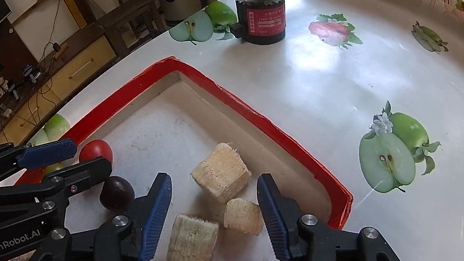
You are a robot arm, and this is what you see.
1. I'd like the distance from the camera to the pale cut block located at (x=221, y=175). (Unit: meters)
Around 0.132 m
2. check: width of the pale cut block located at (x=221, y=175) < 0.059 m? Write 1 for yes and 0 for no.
1
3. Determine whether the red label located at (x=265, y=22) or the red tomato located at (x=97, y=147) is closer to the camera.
The red tomato
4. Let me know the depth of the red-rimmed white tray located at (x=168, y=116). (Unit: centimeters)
Around 20.3 cm
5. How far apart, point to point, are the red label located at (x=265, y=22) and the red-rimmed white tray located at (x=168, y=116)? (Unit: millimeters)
Around 146 mm
